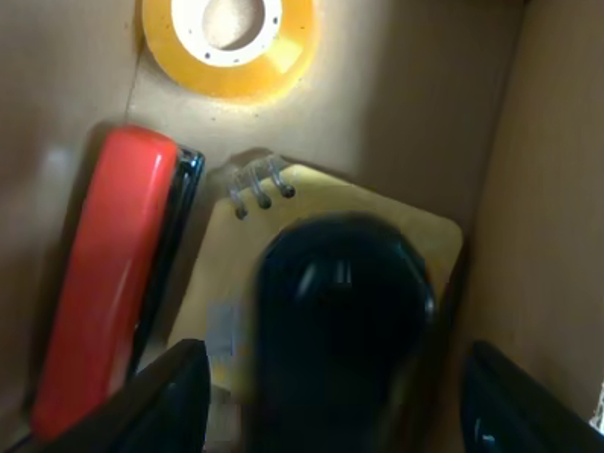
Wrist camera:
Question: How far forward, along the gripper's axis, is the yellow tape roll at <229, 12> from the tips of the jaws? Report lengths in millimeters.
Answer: 104 millimeters more.

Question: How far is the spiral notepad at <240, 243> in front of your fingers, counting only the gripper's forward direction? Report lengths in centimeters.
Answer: About 6.9 centimeters along the axis.

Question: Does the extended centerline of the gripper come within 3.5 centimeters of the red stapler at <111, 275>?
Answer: No

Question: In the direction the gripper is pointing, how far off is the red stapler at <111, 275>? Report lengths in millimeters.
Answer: Approximately 46 millimeters.

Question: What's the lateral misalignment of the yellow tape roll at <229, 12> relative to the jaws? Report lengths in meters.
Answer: 0.034 meters to the left, roughly.

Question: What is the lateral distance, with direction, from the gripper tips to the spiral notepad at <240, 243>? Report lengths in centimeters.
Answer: Best guess: 2.9 centimeters to the left.

